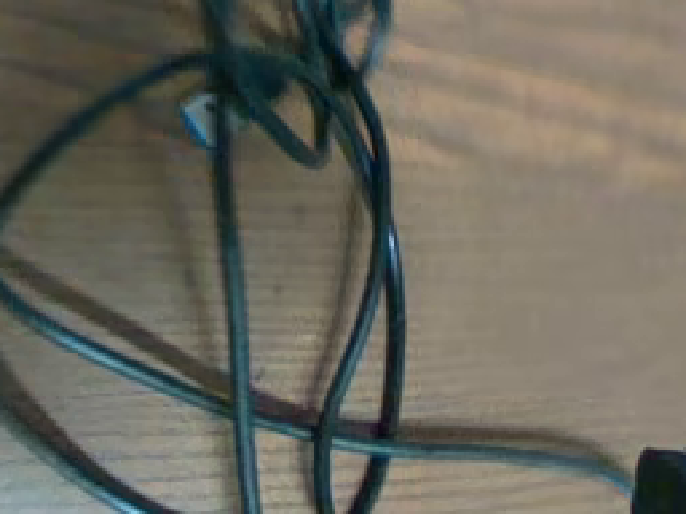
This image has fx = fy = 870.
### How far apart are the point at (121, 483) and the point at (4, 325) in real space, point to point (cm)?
4.9 centimeters.

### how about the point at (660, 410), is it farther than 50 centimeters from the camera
No.

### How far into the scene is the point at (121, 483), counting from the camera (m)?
0.217 meters.

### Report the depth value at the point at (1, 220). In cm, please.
20.9 centimeters.

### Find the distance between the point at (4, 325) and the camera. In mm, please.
208 millimeters.

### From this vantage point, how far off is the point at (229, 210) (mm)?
236 millimeters.

